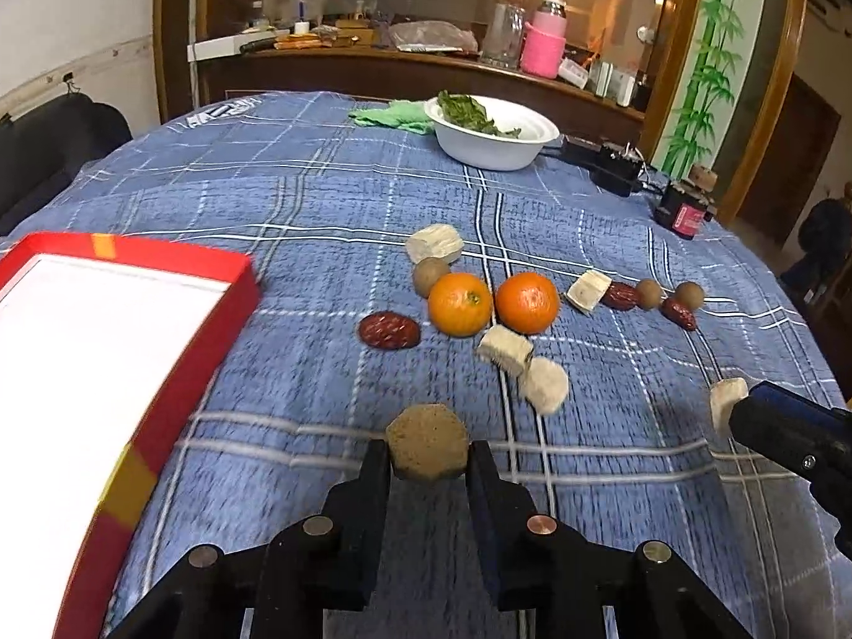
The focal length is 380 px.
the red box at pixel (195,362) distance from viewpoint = 14.4 cm.
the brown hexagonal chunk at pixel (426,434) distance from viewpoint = 11.6 cm.
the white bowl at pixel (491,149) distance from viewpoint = 33.5 cm.
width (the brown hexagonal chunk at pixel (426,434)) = 2.6 cm.
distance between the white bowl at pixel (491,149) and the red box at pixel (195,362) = 32.8 cm.
